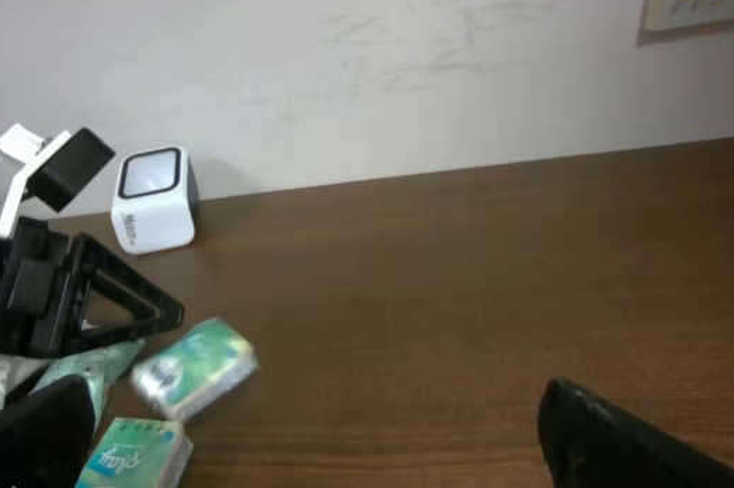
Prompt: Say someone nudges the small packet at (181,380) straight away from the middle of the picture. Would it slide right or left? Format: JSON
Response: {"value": "left"}

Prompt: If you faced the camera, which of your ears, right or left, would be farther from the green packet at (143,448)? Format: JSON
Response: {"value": "left"}

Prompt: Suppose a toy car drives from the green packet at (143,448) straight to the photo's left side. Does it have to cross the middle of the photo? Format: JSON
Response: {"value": "no"}

